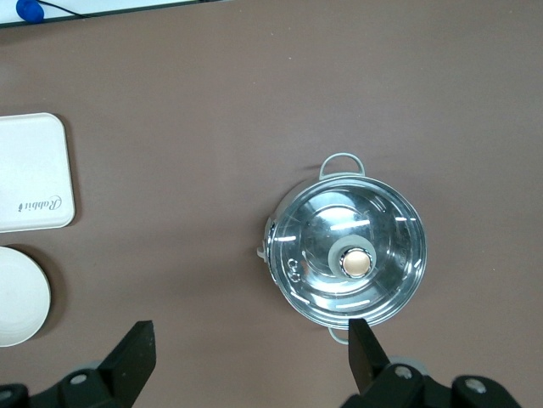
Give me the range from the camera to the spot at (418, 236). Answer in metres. Roughly 0.525 m from the viewpoint.
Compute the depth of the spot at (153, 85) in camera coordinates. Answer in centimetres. Roughly 61.9 cm from the viewpoint.
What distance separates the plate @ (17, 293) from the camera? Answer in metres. Looks like 0.643 m.
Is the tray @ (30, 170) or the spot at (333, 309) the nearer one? the spot at (333, 309)
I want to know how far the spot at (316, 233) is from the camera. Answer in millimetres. It's about 606 mm away.
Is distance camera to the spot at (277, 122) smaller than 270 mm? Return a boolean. False
